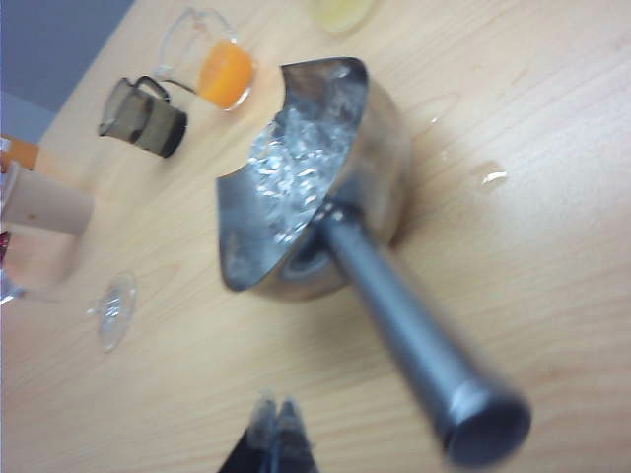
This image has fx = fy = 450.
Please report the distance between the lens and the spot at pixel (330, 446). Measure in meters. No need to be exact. 0.20 m
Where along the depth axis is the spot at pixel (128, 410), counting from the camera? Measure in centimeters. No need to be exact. 35 cm
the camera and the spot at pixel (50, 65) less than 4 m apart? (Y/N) Y
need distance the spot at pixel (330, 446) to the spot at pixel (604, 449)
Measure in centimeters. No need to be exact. 11 cm
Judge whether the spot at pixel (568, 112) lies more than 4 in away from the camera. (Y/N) Y
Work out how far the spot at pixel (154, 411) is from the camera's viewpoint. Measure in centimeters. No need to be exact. 32 cm
